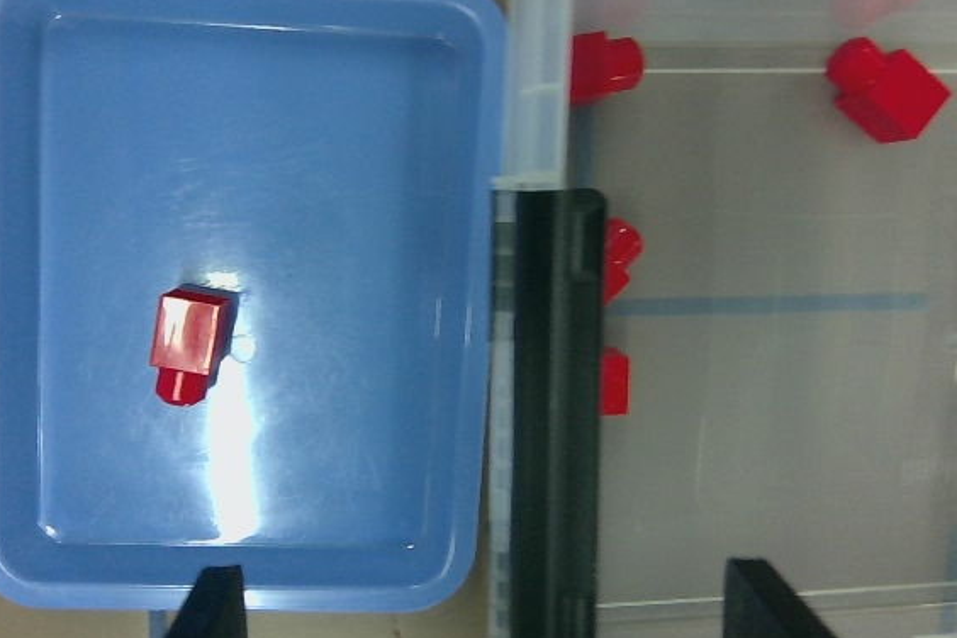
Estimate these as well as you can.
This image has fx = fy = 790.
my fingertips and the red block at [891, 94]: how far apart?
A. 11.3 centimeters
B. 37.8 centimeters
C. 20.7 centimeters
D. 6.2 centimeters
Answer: B
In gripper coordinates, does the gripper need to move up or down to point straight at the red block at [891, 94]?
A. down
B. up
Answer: B
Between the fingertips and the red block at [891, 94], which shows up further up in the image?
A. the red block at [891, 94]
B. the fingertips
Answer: A
